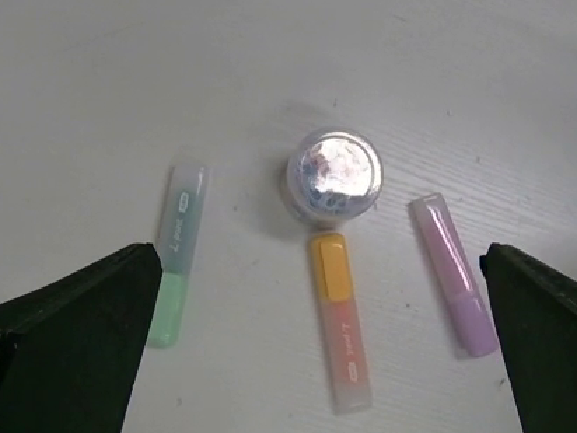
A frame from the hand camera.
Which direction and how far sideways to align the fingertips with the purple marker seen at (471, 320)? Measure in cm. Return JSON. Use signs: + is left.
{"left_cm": -9.5}
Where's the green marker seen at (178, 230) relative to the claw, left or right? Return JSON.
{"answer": "left"}
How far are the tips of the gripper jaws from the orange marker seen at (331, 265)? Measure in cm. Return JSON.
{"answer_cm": 21.6}
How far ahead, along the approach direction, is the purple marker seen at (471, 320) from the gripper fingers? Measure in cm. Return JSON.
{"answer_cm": 8.9}
